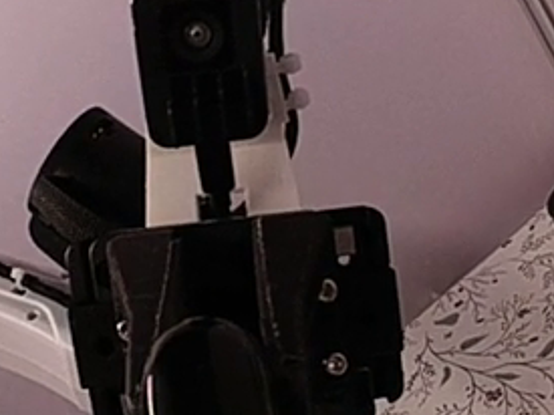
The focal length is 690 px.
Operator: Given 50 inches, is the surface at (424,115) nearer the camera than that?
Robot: yes
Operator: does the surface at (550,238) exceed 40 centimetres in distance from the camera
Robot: yes
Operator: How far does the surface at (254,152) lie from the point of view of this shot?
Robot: Roughly 20.8 centimetres from the viewpoint.
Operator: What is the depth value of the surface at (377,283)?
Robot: It's 21.0 centimetres away.
